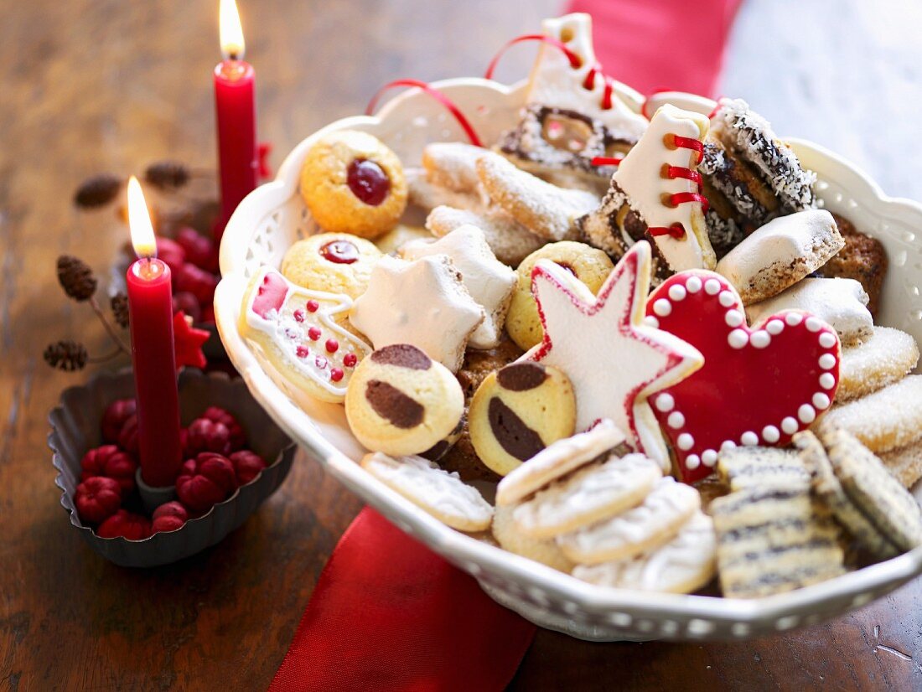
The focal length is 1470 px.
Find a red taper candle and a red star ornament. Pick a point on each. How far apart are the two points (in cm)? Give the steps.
Red taper candle: pixel (152, 350), depth ~ 52.3 cm
Red star ornament: pixel (609, 348), depth ~ 47.8 cm
Offset in the image plane ~ 15.8 cm
Depth offset = 52.3 - 47.8 = 4.5 cm
Straight-line distance = sqrt(offset in the image plane**2 + depth offset**2) = sqrt(15.8**2 + 4.5**2) = 16.4 cm
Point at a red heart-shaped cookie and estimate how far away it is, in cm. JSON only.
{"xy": [738, 371], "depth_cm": 48.5}
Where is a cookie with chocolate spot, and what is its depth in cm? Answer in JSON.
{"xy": [405, 403], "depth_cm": 47.9}
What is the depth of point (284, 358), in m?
0.499
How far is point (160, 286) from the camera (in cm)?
50.9
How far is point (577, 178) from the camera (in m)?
0.598
